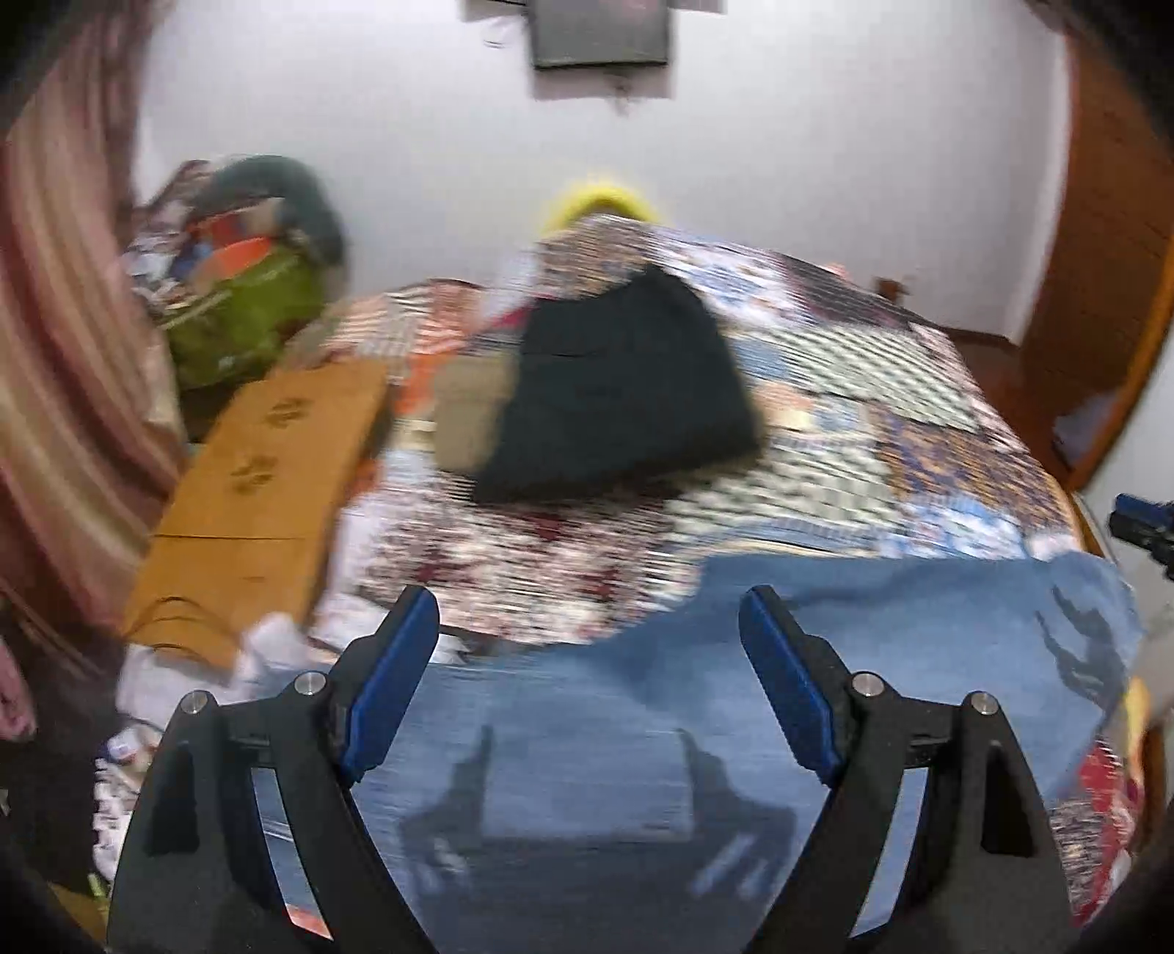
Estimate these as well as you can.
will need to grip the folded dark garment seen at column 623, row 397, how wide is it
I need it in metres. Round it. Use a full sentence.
From the image, the width of the folded dark garment seen at column 623, row 397 is estimated at 0.21 metres.
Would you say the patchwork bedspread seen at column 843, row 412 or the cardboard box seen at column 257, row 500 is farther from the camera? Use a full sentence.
Between the patchwork bedspread seen at column 843, row 412 and the cardboard box seen at column 257, row 500, the one lying at greater depth is the cardboard box.
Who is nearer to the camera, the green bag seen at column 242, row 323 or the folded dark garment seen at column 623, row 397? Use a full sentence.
Looking at the green bag seen at column 242, row 323 and the folded dark garment seen at column 623, row 397, the camera sits closer to the folded dark garment.
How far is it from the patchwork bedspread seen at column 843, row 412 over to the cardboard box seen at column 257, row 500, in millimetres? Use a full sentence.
The patchwork bedspread seen at column 843, row 412 and the cardboard box seen at column 257, row 500 sit about 672 millimetres from each other.
